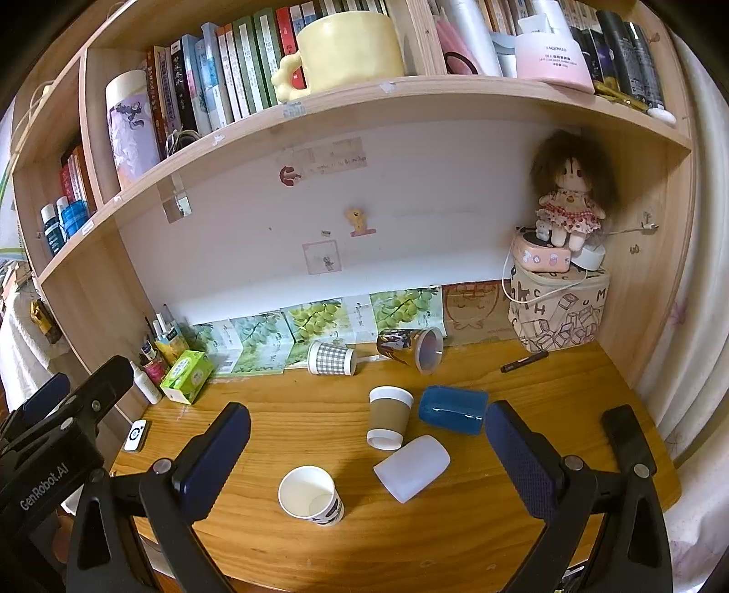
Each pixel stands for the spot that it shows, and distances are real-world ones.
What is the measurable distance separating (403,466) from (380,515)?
83 mm

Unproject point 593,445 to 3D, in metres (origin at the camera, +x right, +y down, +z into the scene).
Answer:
(0.356, 0.195, 0.306)

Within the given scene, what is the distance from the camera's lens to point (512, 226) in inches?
19.37

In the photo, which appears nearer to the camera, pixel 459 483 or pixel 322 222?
pixel 459 483

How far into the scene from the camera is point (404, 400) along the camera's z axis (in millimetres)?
413

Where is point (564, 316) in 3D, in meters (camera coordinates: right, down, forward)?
(0.370, -0.011, 0.440)

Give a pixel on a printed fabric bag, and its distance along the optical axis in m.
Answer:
(560,314), 0.439 m

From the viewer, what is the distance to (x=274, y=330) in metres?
0.667

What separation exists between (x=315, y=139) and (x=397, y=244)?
10.15 inches

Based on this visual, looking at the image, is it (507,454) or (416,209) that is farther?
(416,209)

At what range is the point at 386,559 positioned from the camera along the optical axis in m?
0.262

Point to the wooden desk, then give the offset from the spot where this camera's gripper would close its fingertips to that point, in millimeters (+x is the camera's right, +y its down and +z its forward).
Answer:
(455, 538), offset (110, 239, 140)

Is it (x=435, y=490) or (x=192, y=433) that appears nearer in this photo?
(x=435, y=490)

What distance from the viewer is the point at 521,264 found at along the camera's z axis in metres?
0.456

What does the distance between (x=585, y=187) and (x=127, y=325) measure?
1053 mm

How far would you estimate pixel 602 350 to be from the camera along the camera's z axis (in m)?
0.449

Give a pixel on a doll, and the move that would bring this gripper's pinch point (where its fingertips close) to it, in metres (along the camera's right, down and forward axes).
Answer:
(569, 205), offset (0.350, -0.241, 0.240)

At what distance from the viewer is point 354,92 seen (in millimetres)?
159

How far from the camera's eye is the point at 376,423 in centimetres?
39.0

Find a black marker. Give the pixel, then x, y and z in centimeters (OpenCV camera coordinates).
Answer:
(523, 361), at (29.7, 7.5, 47.8)

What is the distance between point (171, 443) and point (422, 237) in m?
0.686
